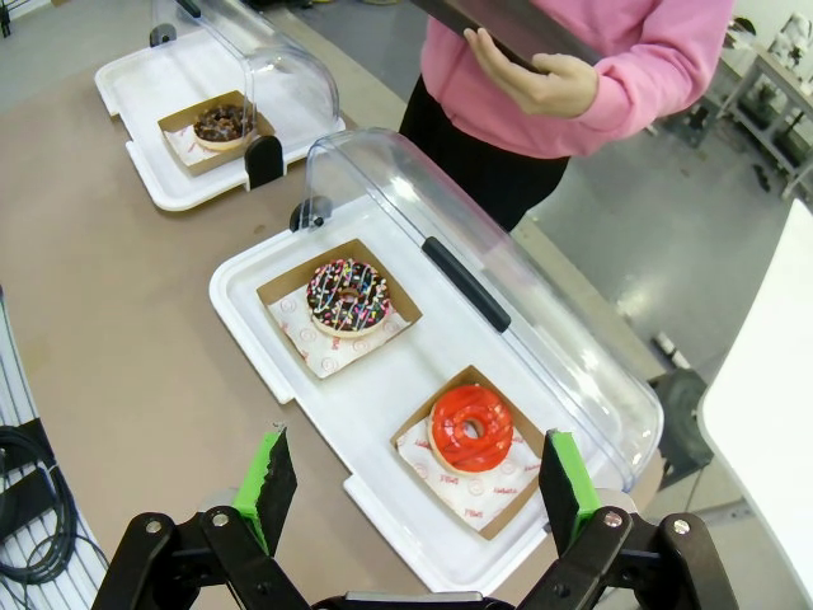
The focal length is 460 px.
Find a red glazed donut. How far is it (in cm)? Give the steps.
Position in the image: (473, 407)
Edges: (470, 385), (470, 472)
Span in the image = 472 − 385 = 87 px
True span ≈ 9.2 cm
Distance from the camera = focal length × true span / span in the image = 460 × 9.2 / 87 = 48.6 cm
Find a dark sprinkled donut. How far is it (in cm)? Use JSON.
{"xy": [221, 123], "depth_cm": 60.7}
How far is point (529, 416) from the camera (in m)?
0.514
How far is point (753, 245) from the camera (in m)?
2.541
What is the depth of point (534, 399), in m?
0.527
